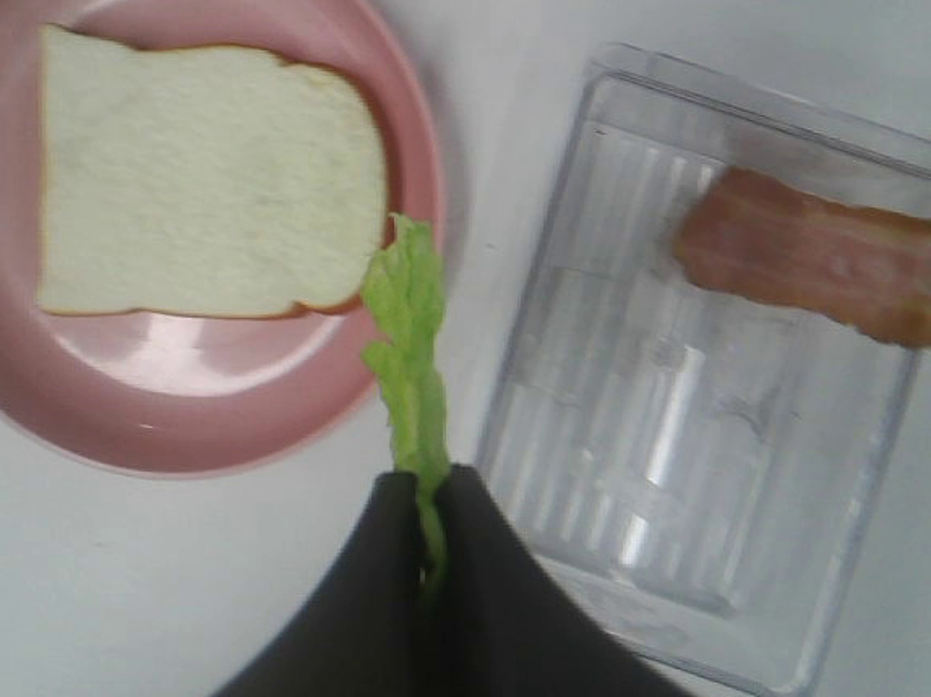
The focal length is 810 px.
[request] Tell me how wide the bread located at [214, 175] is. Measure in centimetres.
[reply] Just about 12.7 cm.
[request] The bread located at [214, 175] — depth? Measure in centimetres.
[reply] It's 30.2 cm away.
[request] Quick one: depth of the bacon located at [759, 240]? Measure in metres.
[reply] I'd estimate 0.316 m.
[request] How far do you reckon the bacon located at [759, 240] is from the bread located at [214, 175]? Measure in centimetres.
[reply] Somewhere around 21.0 cm.
